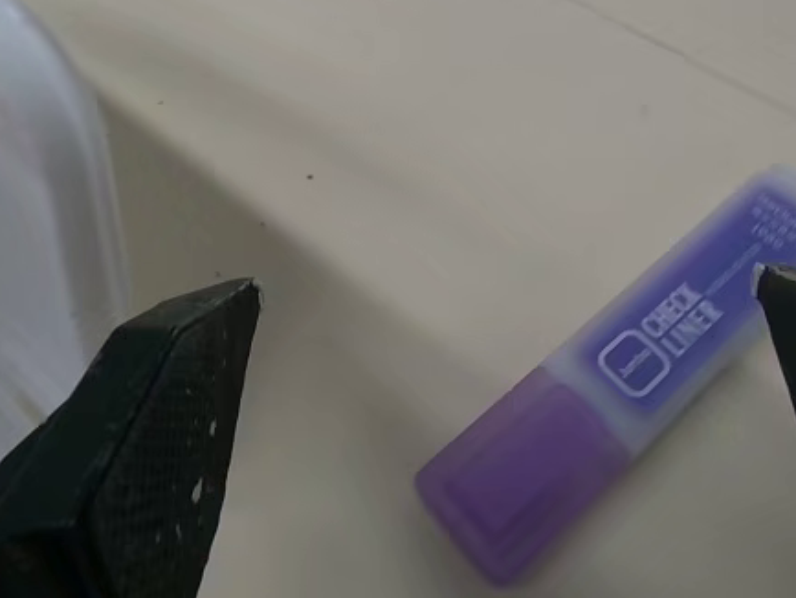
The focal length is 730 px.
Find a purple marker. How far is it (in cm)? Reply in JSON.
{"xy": [552, 442], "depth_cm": 14.4}
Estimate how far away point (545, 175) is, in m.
0.193
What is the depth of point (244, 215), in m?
0.187
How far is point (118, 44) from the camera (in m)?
0.223
